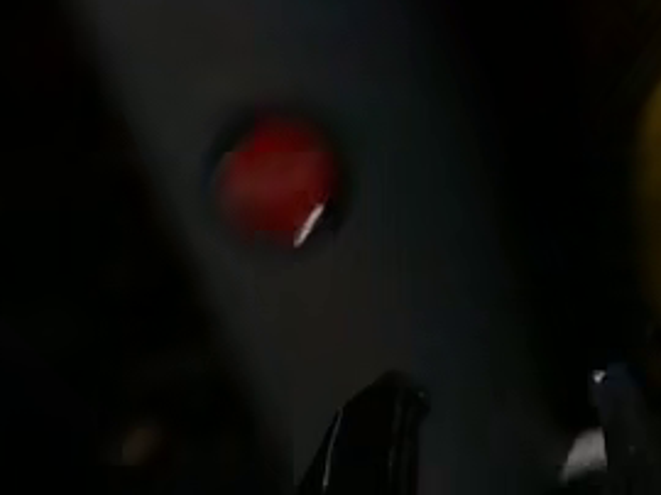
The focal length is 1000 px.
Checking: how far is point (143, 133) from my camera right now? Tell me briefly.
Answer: Point (143, 133) appears at a camera distance of 354 millimeters.
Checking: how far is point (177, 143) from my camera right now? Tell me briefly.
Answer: Point (177, 143) appears at a camera distance of 346 millimeters.
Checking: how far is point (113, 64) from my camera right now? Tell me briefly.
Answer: Point (113, 64) appears at a camera distance of 345 millimeters.
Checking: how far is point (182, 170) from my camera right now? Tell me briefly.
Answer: Point (182, 170) appears at a camera distance of 352 millimeters.
